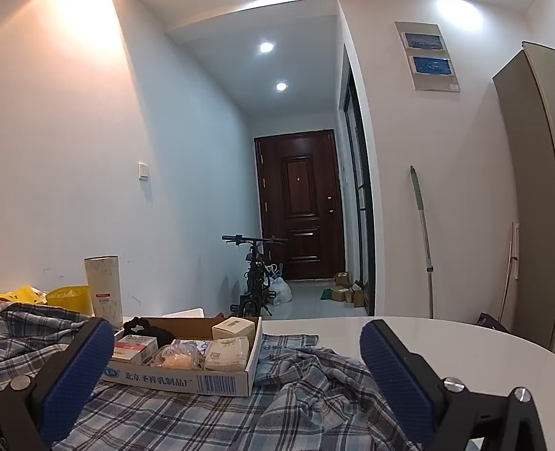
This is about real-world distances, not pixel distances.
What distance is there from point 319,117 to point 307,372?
4254 millimetres

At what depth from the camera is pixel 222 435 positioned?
0.246 metres

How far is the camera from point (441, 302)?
145.4 centimetres

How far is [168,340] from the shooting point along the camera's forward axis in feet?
1.441

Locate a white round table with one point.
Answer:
(451, 346)

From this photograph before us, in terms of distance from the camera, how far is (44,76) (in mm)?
755

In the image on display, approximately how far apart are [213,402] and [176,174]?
1.786 m

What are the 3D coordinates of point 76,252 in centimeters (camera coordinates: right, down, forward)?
(-78.8, 10.3, 96.5)

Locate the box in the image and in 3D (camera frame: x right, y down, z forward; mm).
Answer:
(188, 377), at (-107, 192, 322)

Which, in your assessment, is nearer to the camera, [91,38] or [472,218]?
[91,38]

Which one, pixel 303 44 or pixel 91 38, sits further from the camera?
pixel 303 44

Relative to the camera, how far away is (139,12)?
53.87 inches

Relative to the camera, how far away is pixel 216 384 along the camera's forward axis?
0.322 meters

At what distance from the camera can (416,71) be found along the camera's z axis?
57.00 inches

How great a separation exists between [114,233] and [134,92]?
817mm

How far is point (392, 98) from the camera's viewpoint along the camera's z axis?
149.1 cm

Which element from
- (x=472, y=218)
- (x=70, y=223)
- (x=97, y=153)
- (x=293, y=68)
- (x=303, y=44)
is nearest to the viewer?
(x=70, y=223)

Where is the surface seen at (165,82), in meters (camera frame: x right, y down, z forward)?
(-0.732, -0.995, 1.743)

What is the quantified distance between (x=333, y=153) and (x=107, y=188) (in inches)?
139.20
